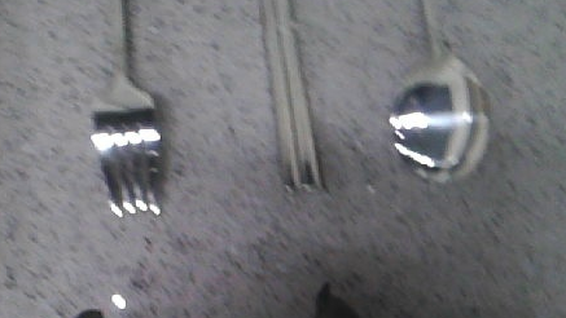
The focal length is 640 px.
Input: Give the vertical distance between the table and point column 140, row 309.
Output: ~0.000 metres
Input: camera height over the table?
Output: ~0.246 metres
